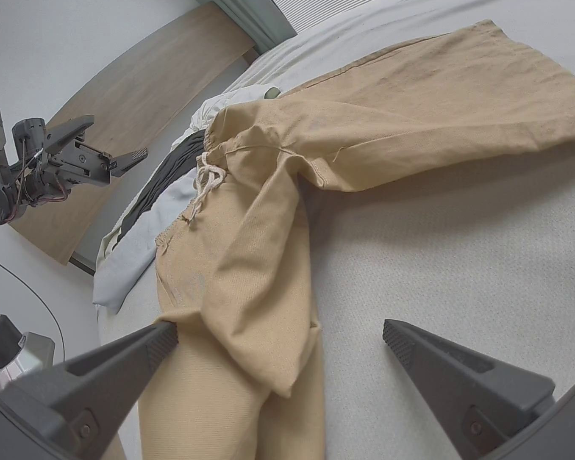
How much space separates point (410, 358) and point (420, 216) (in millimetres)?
78

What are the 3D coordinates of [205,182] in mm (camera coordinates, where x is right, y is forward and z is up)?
(-117, 296, 66)

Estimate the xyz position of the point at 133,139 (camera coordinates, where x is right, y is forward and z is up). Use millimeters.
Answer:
(-633, 737, 362)

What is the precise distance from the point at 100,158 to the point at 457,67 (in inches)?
17.44

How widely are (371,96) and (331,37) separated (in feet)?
1.407

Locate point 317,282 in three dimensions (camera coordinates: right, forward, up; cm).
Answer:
(1.9, 13.6, -3.3)

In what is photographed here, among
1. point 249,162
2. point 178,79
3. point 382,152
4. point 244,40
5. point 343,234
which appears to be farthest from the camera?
point 244,40

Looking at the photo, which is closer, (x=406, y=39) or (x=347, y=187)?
(x=347, y=187)

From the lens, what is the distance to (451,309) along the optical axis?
8.4 cm

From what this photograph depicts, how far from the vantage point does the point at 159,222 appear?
352 millimetres

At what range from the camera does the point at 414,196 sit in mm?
123

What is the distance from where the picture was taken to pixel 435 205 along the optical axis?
113 millimetres

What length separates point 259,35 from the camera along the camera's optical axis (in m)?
0.992

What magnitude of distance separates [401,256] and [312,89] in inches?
11.67

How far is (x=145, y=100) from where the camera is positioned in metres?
0.743

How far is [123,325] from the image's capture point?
266mm

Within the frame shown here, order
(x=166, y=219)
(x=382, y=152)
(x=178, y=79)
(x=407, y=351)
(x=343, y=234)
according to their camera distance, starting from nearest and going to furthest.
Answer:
(x=407, y=351), (x=382, y=152), (x=343, y=234), (x=166, y=219), (x=178, y=79)

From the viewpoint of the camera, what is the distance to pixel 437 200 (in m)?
0.113

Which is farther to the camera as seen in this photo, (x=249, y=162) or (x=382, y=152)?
(x=249, y=162)

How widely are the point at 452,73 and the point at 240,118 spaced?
0.218 meters

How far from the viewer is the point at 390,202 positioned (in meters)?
0.132

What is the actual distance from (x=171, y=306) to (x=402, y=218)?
0.713 feet

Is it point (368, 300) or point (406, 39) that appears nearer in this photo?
point (368, 300)
